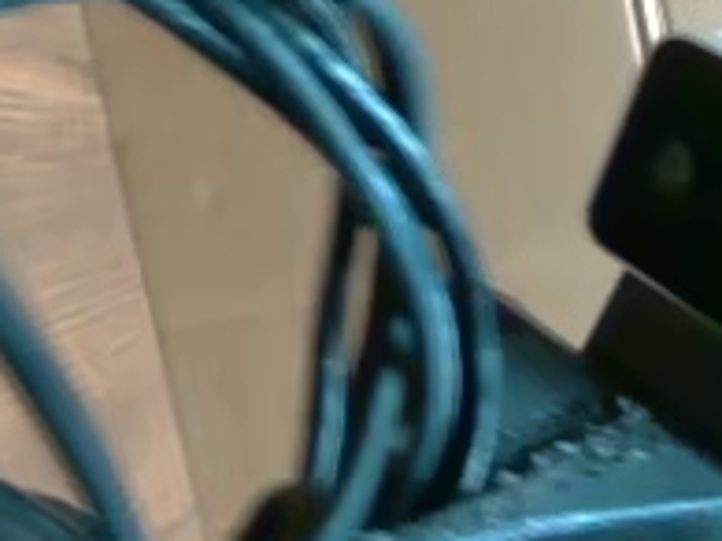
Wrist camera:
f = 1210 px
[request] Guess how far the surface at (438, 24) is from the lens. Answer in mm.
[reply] 903 mm.
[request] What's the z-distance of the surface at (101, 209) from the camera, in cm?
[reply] 93.5 cm.
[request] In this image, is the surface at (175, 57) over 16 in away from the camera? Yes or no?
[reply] Yes.
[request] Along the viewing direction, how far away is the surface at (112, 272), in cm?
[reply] 93.8 cm.
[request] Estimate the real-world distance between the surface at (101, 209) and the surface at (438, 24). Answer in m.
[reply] 0.297 m.
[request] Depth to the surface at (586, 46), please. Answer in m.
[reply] 0.884 m.
